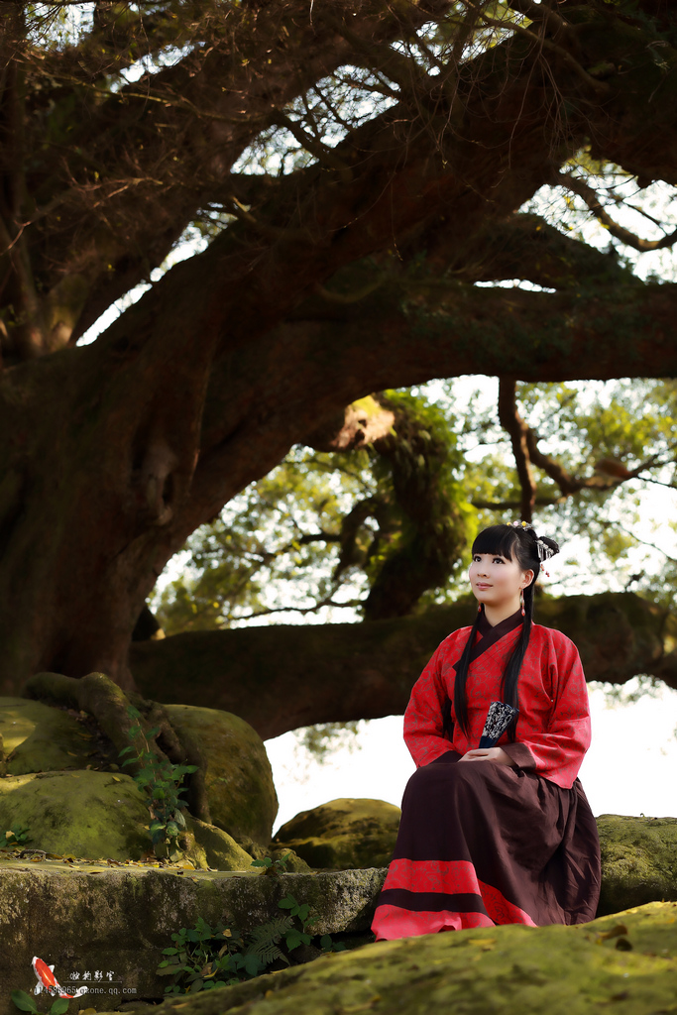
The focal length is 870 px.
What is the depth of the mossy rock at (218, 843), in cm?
449.2
